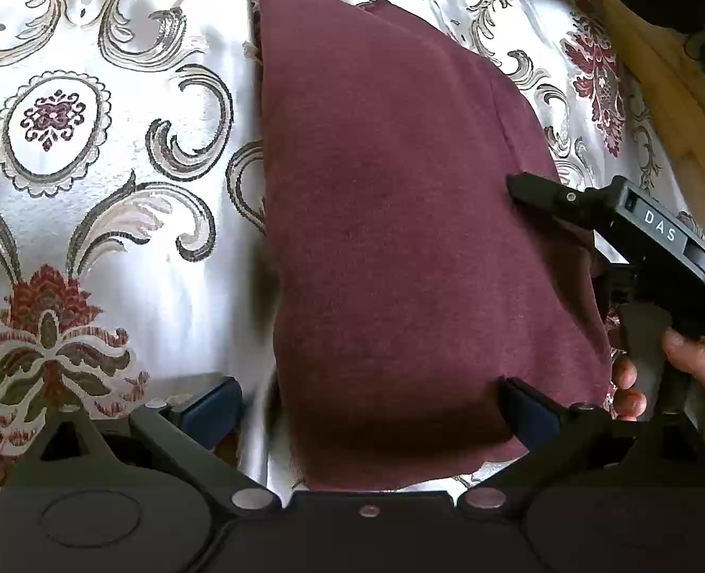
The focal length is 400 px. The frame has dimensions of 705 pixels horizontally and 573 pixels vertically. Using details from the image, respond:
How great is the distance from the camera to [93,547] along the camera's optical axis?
0.040 metres

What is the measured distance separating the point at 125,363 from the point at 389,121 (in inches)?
6.30

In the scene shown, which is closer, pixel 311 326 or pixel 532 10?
pixel 311 326

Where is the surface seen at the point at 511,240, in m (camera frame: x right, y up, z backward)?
(0.079, 0.023, -0.186)

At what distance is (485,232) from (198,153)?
14.4 cm

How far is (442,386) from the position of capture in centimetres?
14.7

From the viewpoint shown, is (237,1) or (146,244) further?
(237,1)

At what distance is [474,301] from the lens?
160 mm

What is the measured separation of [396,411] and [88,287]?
0.135 metres

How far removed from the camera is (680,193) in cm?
33.8

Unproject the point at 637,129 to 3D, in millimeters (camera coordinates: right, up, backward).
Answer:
(361, 202, -379)

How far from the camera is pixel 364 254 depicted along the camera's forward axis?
155 millimetres

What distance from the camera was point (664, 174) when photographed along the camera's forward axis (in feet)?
1.151

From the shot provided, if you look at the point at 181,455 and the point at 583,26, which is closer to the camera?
the point at 181,455

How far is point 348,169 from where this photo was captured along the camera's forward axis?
165 mm

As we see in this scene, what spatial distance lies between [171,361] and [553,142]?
1.088ft

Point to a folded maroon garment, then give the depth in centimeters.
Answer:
[392, 220], 16.0 centimeters

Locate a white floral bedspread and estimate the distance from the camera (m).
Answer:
(100, 161), 0.149 m

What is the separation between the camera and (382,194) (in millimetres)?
162
